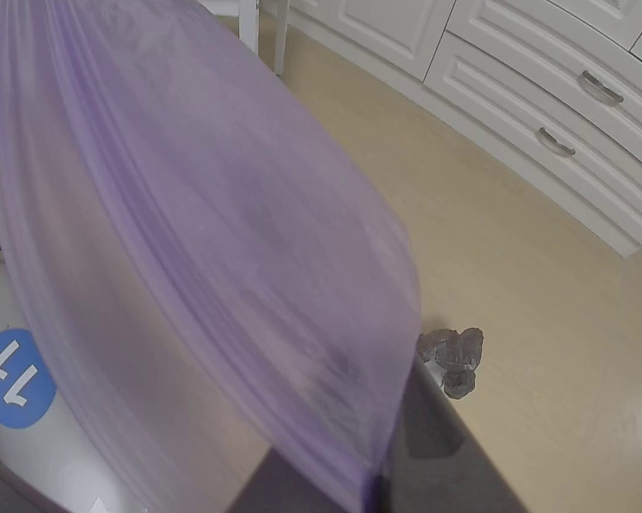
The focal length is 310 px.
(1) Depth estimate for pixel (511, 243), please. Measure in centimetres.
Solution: Approximately 65.2 centimetres.
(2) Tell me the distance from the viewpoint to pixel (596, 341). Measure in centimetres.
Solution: Approximately 55.6 centimetres.
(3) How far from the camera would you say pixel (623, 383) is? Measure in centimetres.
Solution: Approximately 51.3 centimetres.
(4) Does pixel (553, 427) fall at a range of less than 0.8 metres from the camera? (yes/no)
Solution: Yes.
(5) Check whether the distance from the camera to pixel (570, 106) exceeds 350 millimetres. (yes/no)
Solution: Yes.
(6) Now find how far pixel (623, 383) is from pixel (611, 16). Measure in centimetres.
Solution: Approximately 80.8 centimetres.
